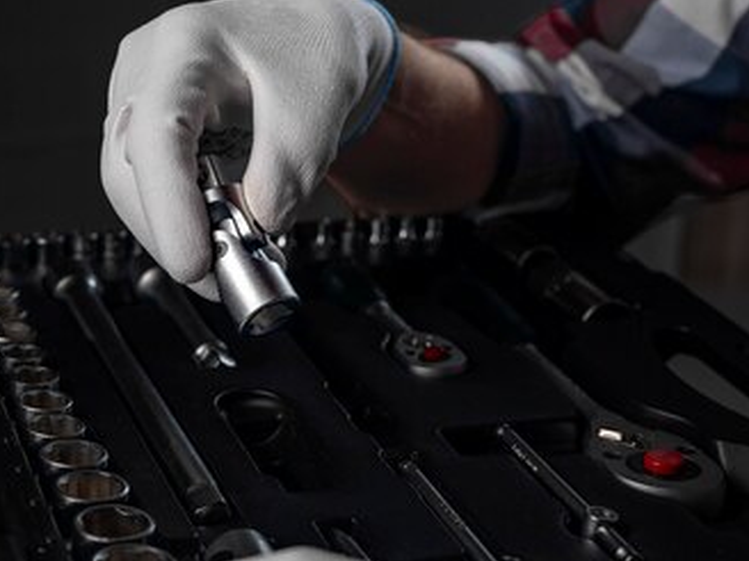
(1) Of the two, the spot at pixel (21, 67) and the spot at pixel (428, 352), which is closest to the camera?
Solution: Going with the spot at pixel (428, 352).
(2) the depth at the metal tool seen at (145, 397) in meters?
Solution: It's roughly 1.16 meters from the lens.
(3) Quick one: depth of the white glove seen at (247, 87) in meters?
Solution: Around 1.26 meters.
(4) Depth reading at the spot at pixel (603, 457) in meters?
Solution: Estimated at 1.13 meters.
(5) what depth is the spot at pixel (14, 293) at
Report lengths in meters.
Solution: That's 1.24 meters.
